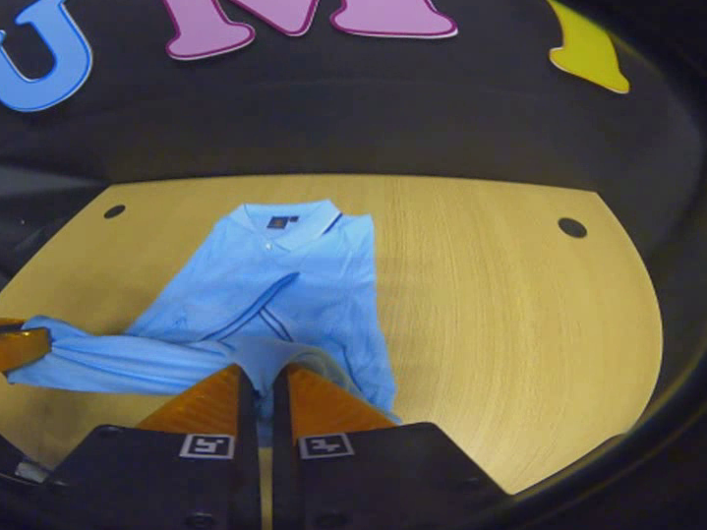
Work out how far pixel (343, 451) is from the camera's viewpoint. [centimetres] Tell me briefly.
6.8 centimetres, roughly.
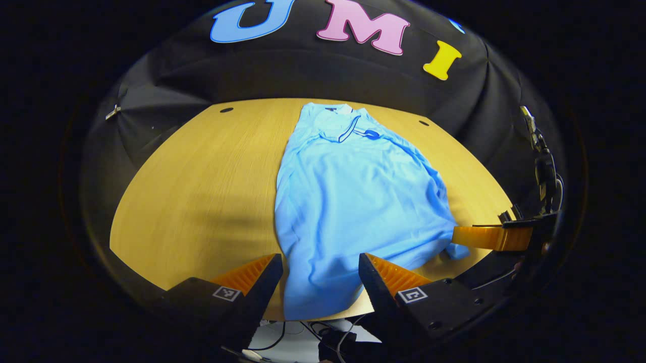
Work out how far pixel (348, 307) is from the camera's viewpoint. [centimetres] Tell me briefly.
11.6 centimetres, roughly.
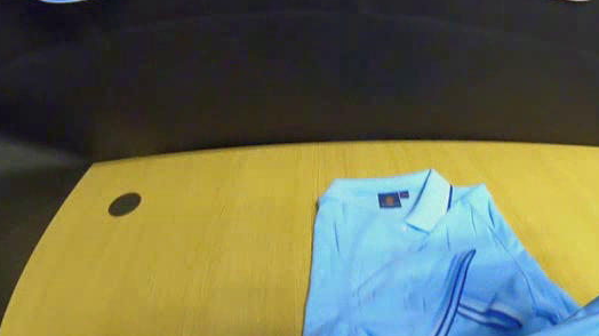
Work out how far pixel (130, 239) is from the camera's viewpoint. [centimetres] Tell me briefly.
42.3 centimetres, roughly.
